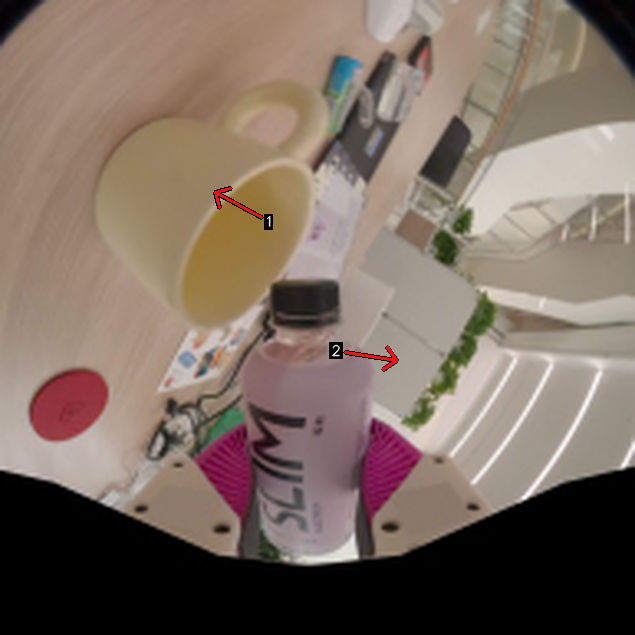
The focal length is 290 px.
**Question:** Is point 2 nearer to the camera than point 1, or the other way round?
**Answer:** point 1

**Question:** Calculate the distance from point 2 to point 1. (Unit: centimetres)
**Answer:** 293.8

